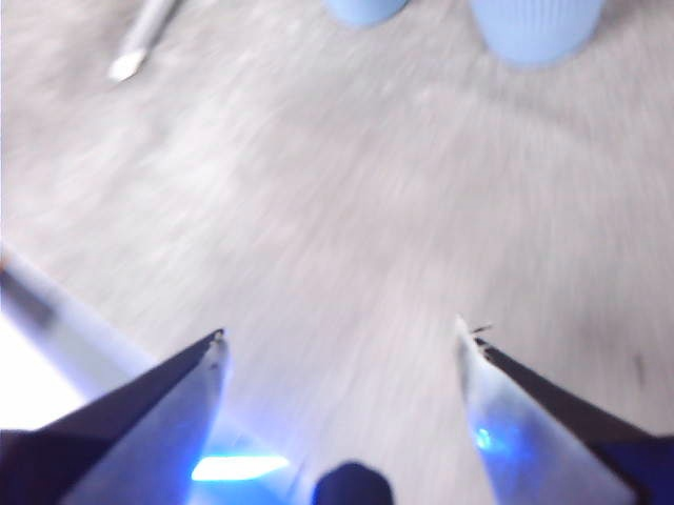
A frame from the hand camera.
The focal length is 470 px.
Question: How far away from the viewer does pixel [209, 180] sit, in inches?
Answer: 12.2 in

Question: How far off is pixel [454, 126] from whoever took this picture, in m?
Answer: 0.256 m

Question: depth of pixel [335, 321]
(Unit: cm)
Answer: 25.2 cm

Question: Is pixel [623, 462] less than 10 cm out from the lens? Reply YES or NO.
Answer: YES

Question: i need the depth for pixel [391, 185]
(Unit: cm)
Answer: 26.1 cm

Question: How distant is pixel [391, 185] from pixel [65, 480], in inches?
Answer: 8.6 in

